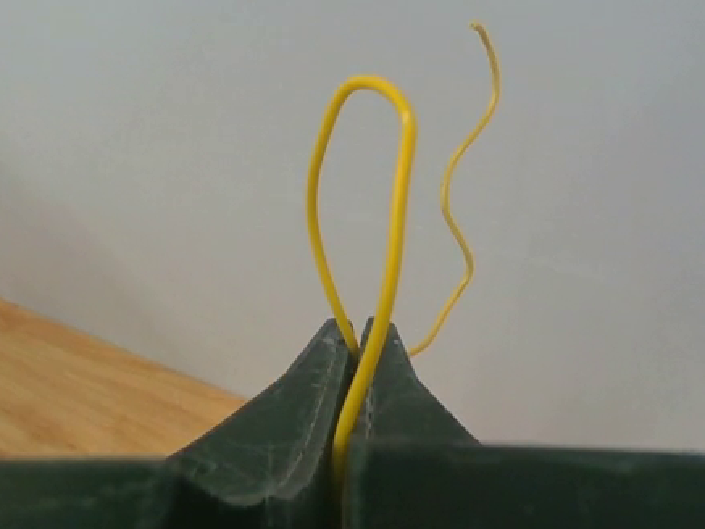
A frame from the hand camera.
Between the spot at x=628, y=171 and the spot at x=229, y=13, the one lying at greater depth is the spot at x=229, y=13.
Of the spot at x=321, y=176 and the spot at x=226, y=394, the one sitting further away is the spot at x=226, y=394.
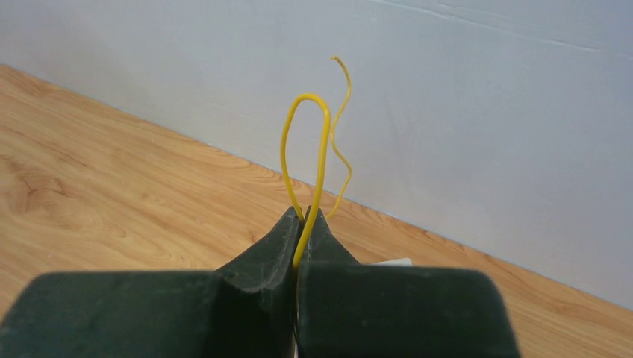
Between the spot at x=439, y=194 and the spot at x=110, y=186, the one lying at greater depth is the spot at x=110, y=186.
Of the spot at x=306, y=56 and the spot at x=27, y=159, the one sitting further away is the spot at x=27, y=159.
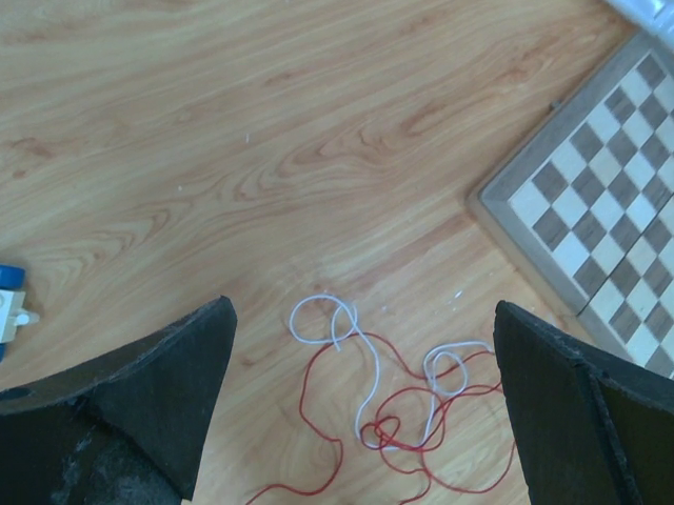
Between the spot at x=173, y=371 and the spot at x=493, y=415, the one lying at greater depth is the spot at x=493, y=415.
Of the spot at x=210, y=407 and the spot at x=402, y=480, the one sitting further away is the spot at x=402, y=480.
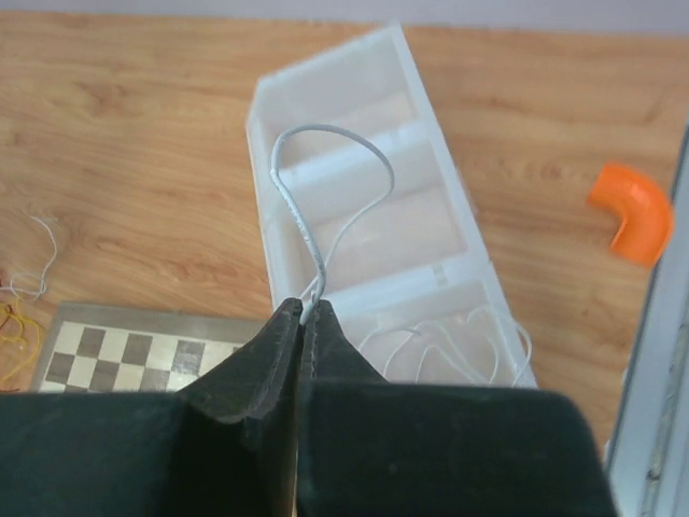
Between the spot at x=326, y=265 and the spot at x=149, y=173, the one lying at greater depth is the spot at x=149, y=173.
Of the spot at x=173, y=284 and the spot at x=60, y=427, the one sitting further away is the spot at x=173, y=284.
